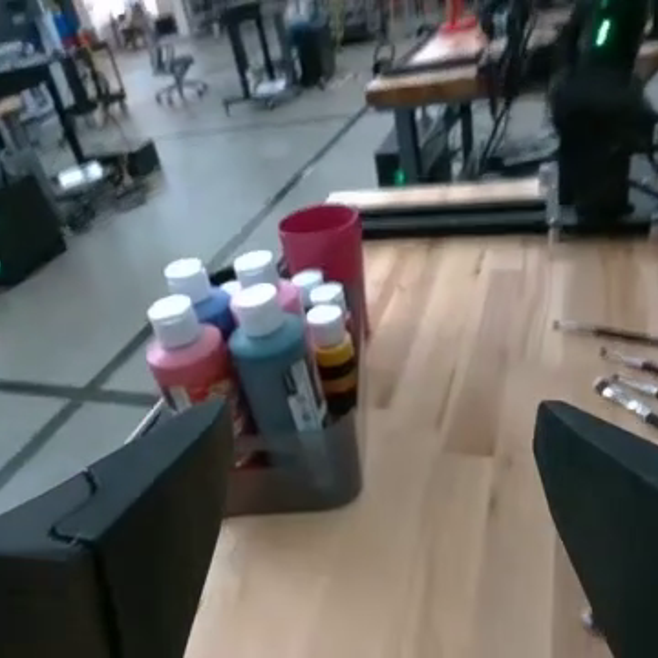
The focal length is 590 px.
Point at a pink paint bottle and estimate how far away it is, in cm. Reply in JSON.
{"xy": [189, 359], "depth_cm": 36.5}
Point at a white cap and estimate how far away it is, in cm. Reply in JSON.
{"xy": [172, 317], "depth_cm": 35.8}
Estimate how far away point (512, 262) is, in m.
0.68
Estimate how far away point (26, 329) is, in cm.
279.2
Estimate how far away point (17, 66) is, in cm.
360.0
